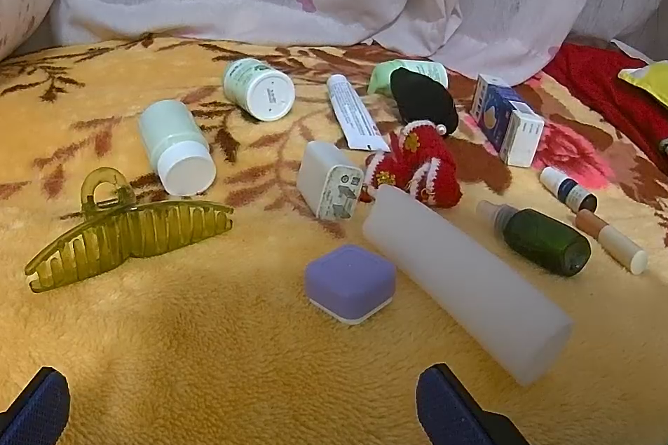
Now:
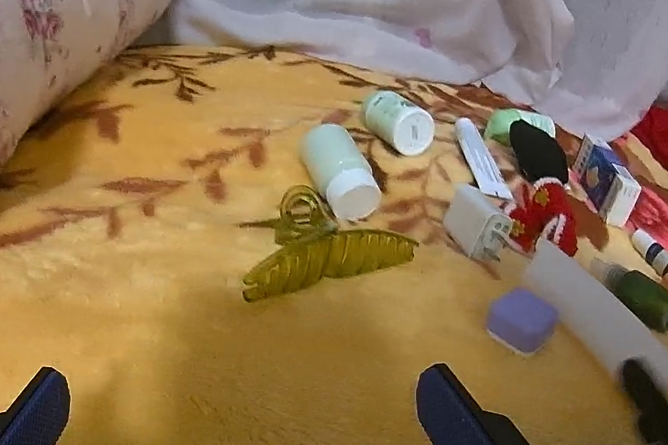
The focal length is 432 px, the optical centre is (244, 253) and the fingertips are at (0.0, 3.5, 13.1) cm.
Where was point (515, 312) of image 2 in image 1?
[334, 273]
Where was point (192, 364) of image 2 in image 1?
out of view
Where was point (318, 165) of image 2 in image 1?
[149, 143]
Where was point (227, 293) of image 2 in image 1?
[23, 286]
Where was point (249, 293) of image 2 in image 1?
[34, 284]
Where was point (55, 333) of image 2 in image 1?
out of view
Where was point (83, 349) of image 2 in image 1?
out of view
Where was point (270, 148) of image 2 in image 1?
[117, 135]
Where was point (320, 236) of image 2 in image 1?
[106, 216]
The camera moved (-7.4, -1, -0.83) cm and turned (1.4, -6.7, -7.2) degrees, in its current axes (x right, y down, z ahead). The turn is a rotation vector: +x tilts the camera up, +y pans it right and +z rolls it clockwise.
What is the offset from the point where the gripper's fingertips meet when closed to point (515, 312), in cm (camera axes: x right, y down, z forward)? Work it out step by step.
Match in image 1: (334, 273)
Lens distortion: too large to triangulate
Depth ~ 17.5 cm
Right of the camera ~ 12.9 cm
Down from the camera ~ 2.8 cm
Offset = (right, down, depth) - fingertips = (12.9, 2.8, 17.5) - (0.0, 3.5, 13.1) = (12.9, -0.7, 4.4) cm
Between the fingers? no
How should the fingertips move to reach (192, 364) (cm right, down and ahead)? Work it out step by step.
Match in image 1: out of view, so can't triangulate
Depth ~ 16.4 cm
Right of the camera = (x - centre x) * depth / focal length = (192 - 244) * 16.4 / 432 = -2.0 cm
Down from the camera = (y - centre y) * depth / focal length = (364 - 253) * 16.4 / 432 = 4.2 cm
Offset = (right, down, depth) - fingertips = (-2.0, 4.2, 16.4) - (0.0, 3.5, 13.1) = (-2.0, 0.7, 3.3) cm
Between the fingers? no
